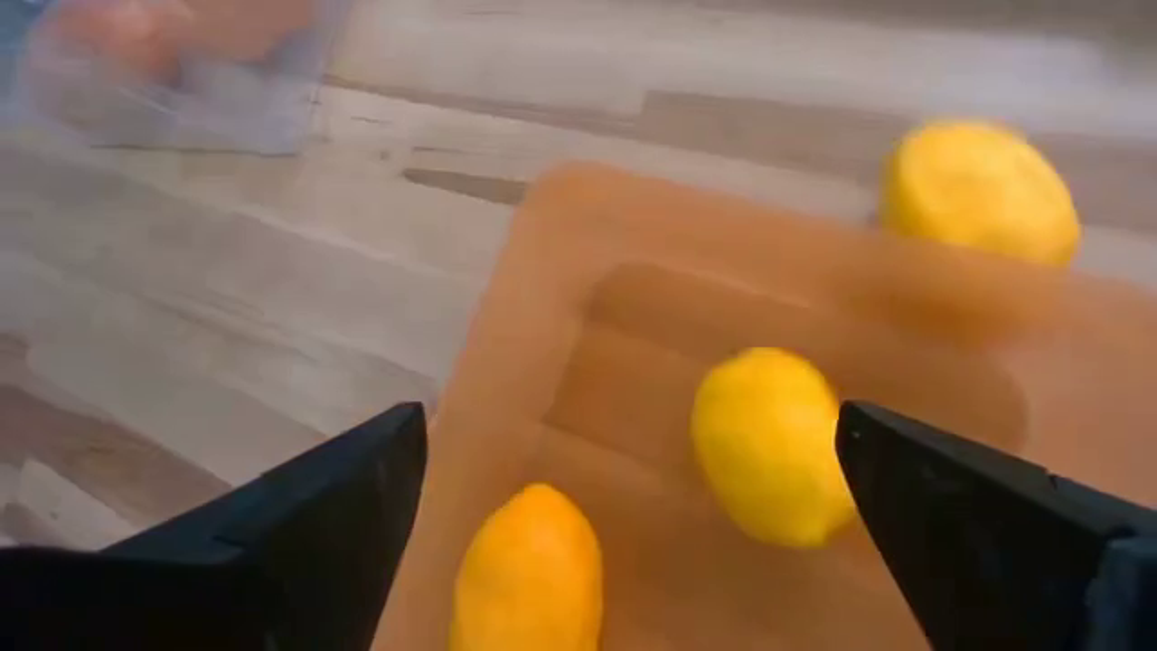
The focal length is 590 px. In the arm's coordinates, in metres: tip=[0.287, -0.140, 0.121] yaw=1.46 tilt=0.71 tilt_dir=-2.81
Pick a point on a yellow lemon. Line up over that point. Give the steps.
Yellow lemon: pixel (765, 413)
Where the gripper would land: (717, 453)
Gap right in the picture ≈ 0.017 m
Gap up in the picture ≈ 0.012 m
Picture right, in the arm's axes = (cos(yaw), sin(yaw)) = (cos(1.46), sin(1.46)) = (0.111, 0.994)
Picture up, in the arm's axes = (-sin(yaw), cos(yaw)) = (-0.994, 0.111)
Move = gap right × picture right + gap up × picture up = 0.017 × (0.111, 0.994) + 0.012 × (-0.994, 0.111) = (-0.010, 0.018) m
New position = tip + move = (0.287, -0.140) + (-0.010, 0.018) = (0.277, -0.122) m
Length of the move = √((-0.010)² + 0.018²) = 0.021 m
Lined up already (within 0.02 m)? 0.021 ≥ 0.02, so no
